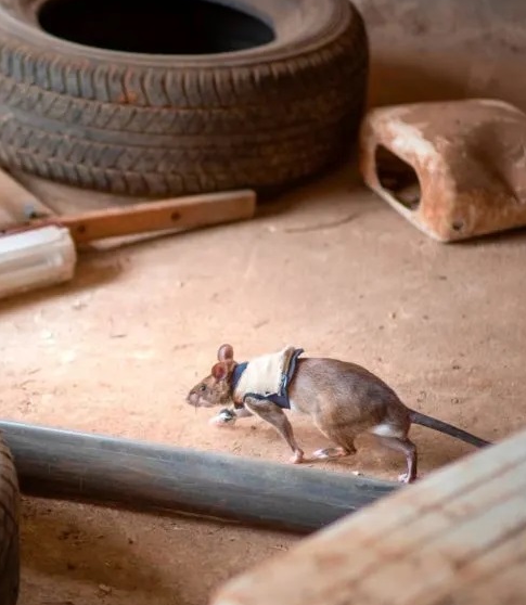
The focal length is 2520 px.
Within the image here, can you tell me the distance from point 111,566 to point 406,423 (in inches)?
31.3

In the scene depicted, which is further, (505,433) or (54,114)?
(54,114)

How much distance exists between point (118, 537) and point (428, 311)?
1.99 meters

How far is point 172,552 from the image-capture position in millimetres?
4983

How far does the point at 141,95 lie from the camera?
731 centimetres

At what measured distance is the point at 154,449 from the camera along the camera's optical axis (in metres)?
5.04

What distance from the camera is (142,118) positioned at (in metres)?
7.35

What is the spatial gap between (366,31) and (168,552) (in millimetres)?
3862

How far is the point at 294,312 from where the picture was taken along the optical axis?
6785mm

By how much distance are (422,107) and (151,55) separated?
0.96 meters

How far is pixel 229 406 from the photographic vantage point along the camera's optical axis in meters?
5.69

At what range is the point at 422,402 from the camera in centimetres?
600

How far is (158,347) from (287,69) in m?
1.48

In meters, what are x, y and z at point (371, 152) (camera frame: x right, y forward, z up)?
(0.35, 8.08, 0.48)

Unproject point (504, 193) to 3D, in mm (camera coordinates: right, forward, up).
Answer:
(726, 7581, 327)

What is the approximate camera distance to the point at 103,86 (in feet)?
24.0

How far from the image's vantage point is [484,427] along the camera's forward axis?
5.83 meters

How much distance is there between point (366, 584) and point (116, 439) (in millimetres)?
2529

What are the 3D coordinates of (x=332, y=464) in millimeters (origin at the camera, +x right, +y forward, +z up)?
(153, 5558, -357)

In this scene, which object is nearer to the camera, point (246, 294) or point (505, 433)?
point (505, 433)
